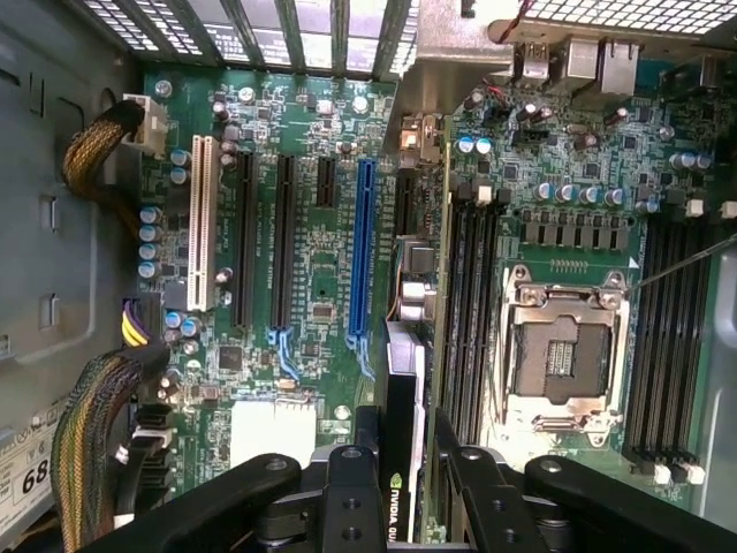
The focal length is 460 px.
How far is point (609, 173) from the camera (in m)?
0.248
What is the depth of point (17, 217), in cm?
15.6
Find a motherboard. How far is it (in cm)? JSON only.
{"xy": [312, 230], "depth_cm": 23.9}
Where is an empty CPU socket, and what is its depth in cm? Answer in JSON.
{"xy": [564, 351], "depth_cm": 25.4}
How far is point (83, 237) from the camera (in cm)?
19.8
